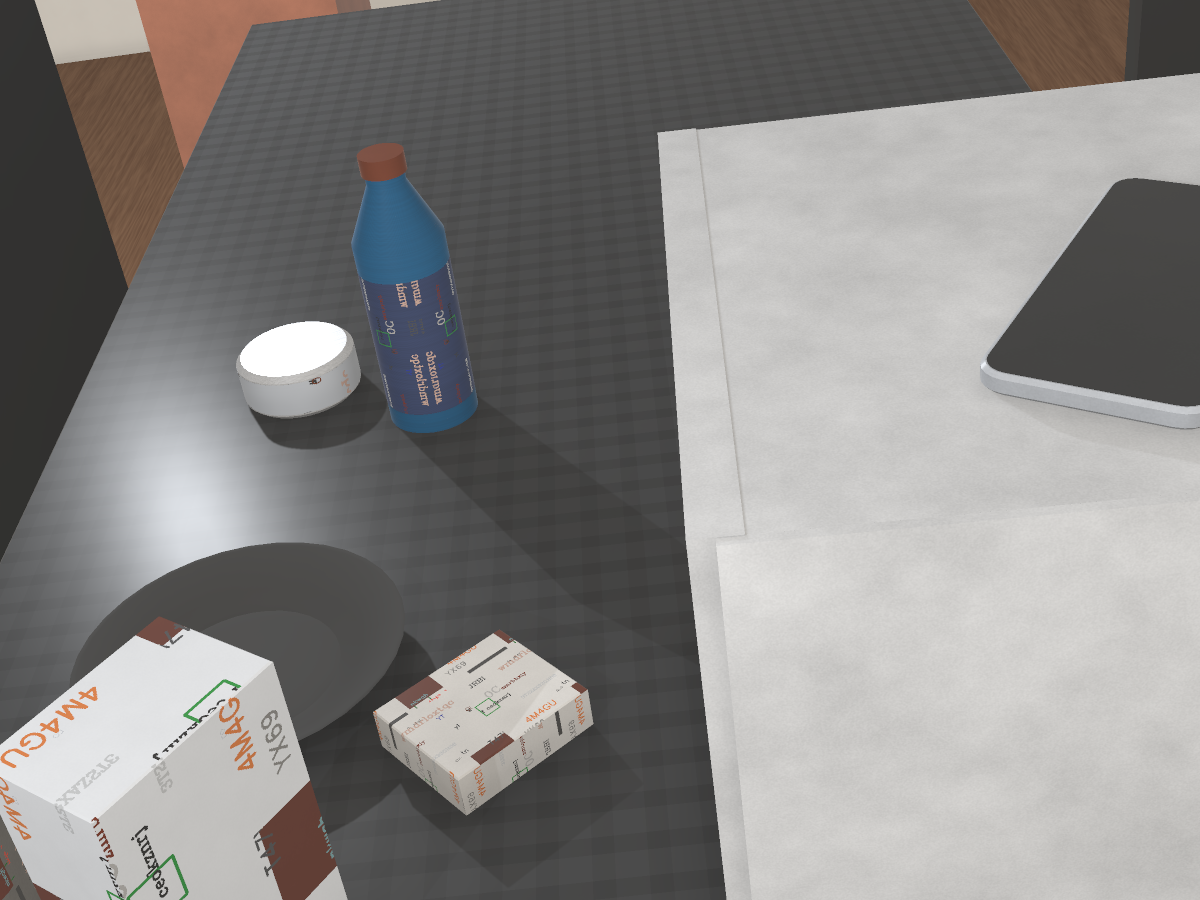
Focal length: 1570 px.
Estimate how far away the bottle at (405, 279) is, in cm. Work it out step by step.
Actual size ≈ 19.8 cm
Edge pixels: (379, 144), (436, 431)
Size in the image = √((436 - 379)² + (431 - 144)²) = 293 px
Distance = focal length · actual size / size in the image = 1570 · 19.8 / 293 = 106.1 cm
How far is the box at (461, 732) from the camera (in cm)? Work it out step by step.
Actual size ≈ 8.9 cm
Edge pixels: (412, 769), (553, 667)
Size in the image = √((553 - 412)² + (769 - 667)²) = 174 px
Distance = focal length · actual size / size in the image = 1570 · 8.9 / 174 = 80.3 cm
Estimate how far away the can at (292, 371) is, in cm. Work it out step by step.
Actual size ≈ 8.3 cm
Edge pixels: (241, 384), (356, 355)
Size in the image = √((356 - 241)² + (384 - 355)²) = 119 px
Distance = focal length · actual size / size in the image = 1570 · 8.3 / 119 = 109.5 cm
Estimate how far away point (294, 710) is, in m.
0.854
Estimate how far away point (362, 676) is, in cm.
85.3
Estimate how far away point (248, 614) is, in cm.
92.8
